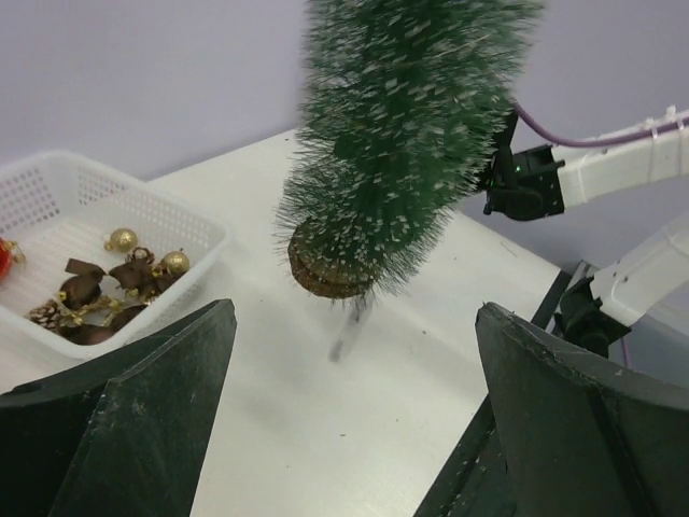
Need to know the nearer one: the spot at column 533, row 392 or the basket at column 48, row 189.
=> Comparing how far the spot at column 533, row 392 and the basket at column 48, row 189 are from the camera, the nearer is the spot at column 533, row 392.
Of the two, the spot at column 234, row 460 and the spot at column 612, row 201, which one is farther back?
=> Between the spot at column 612, row 201 and the spot at column 234, row 460, the one that lies farther from the camera is the spot at column 612, row 201.
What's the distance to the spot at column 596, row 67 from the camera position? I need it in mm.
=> The camera sees the spot at column 596, row 67 at a depth of 704 mm.
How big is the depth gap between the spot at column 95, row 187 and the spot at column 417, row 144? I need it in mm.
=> Along the optical axis, the spot at column 95, row 187 is offset behind the spot at column 417, row 144 by 432 mm.
